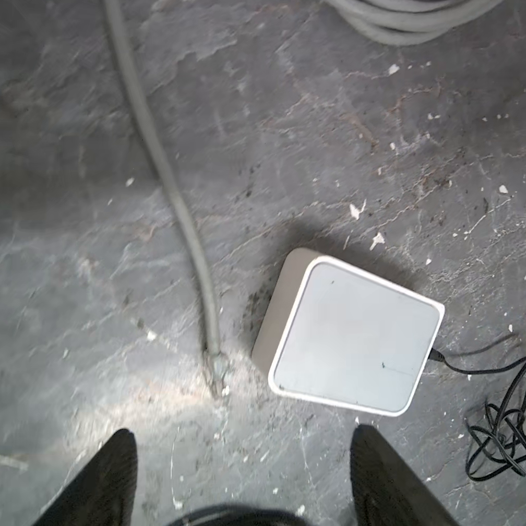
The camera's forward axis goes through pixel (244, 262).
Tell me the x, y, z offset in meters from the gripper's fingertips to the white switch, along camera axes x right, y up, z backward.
(0.056, 0.010, -0.092)

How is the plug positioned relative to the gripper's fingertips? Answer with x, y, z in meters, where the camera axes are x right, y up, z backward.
(-0.013, -0.011, -0.093)

